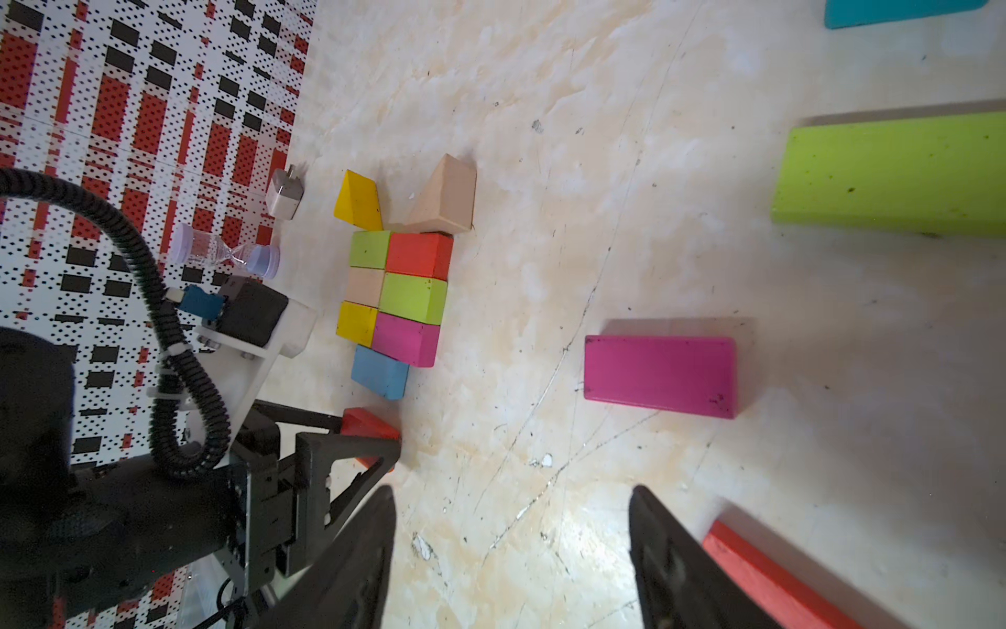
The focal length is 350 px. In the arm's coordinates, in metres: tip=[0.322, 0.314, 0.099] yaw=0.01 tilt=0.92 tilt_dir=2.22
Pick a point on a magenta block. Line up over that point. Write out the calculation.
Magenta block: at (651, 372)
Spot straight below the gripper: (625, 464)
Gap right in the image ≈ 0.020 m
Gap up in the image ≈ 0.038 m
Image right, in the arm's axes = (cos(yaw), sin(yaw)) = (cos(0.01), sin(0.01)) = (1.000, 0.010)
Image up, in the arm's axes = (-sin(yaw), cos(yaw)) = (-0.010, 1.000)
Move = gap right × image right + gap up × image up = 0.020 × (1.000, 0.010) + 0.038 × (-0.010, 1.000) = (0.020, 0.038) m
Goal = tip + move = (0.322, 0.314) + (0.020, 0.038) = (0.342, 0.352) m
Distance to move = √(0.020² + 0.038²) = 0.043 m
Lined up before moving (within 0.02 m)? 0.043 ≥ 0.02, so no
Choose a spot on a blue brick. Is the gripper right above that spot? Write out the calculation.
Blue brick: at (379, 372)
Spot straight below the gripper: (625, 464)
Gap right in the image ≈ -0.185 m
Gap up in the image ≈ 0.045 m
Image right, in the arm's axes = (cos(yaw), sin(yaw)) = (cos(0.01), sin(0.01)) = (1.000, 0.010)
Image up, in the arm's axes = (-sin(yaw), cos(yaw)) = (-0.010, 1.000)
Move = gap right × image right + gap up × image up = -0.185 × (1.000, 0.010) + 0.045 × (-0.010, 1.000) = (-0.185, 0.043) m
Goal = tip + move = (0.322, 0.314) + (-0.185, 0.043) = (0.137, 0.357) m
Distance to move = √((-0.185)² + 0.043²) = 0.190 m
Lined up (within 0.02 m)? 0.190 ≥ 0.02, so no
